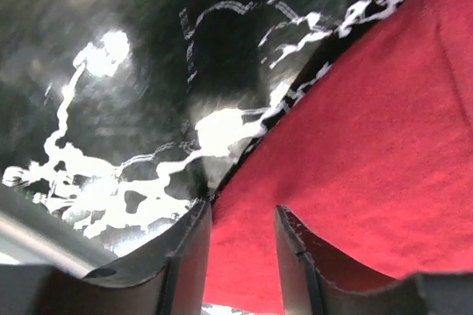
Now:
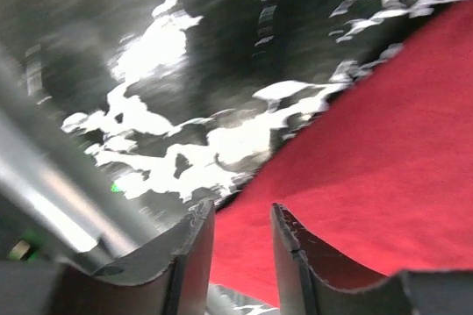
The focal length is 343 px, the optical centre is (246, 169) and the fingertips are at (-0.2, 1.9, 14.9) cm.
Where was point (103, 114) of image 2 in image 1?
[42, 164]
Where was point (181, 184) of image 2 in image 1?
[138, 218]
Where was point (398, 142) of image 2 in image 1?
[344, 153]
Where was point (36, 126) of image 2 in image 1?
out of view
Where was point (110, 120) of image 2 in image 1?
[51, 170]
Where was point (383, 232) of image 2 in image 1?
[345, 233]
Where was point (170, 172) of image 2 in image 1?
[123, 209]
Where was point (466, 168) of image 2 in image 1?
[413, 166]
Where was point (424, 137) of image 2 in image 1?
[368, 145]
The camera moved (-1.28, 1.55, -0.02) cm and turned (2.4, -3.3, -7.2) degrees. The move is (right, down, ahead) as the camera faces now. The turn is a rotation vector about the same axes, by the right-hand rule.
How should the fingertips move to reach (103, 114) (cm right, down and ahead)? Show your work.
Match in image 1: (42, 164)
Lens distortion: small
Without the rotation = (42, 164) rotated by (-2.4, 3.3, 7.2) degrees = (69, 155)
Disparity in y = 155 - 114 = 41 px
Pixels from centre = 155 - 169 = -14 px
Depth = (focal length * move down - pixels from centre * move ahead) / disparity = (343 * 1.55 - (-14) * (-0.02)) / 41 = (531.65 - 0.28) / 41 = 531.37 / 41 = 13.0 cm
Right of the camera = (x - centre x) * depth / focal length = (103 - 246) * 13.0 / 343 = -5.4 cm
Down from the camera = (y - centre y) * depth / focal length = (114 - 169) * 13.0 / 343 = -2.1 cm
Offset = (right, down, depth) - fingertips = (-5.4, -2.1, 13.0) - (-0.2, 1.9, 14.9) = (-5.2, -4.0, -1.9) cm
Between the fingers? no
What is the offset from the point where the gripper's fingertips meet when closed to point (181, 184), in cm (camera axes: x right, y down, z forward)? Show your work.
Match in image 1: (138, 218)
Lens distortion: small
Without the rotation = (138, 218) rotated by (-2.4, 3.3, 7.2) degrees = (153, 219)
Disparity in y = 219 - 184 = 35 px
Pixels from centre = 219 - 169 = 50 px
Depth = (focal length * move down - pixels from centre * move ahead) / disparity = (343 * 1.55 - 50 * (-0.02)) / 35 = (531.65 - (-1)) / 35 = 532.65 / 35 = 15.2 cm
Right of the camera = (x - centre x) * depth / focal length = (181 - 246) * 15.2 / 343 = -2.9 cm
Down from the camera = (y - centre y) * depth / focal length = (184 - 169) * 15.2 / 343 = 0.7 cm
Offset = (right, down, depth) - fingertips = (-2.9, 0.7, 15.2) - (-0.2, 1.9, 14.9) = (-2.7, -1.2, 0.3) cm
Between the fingers? maybe
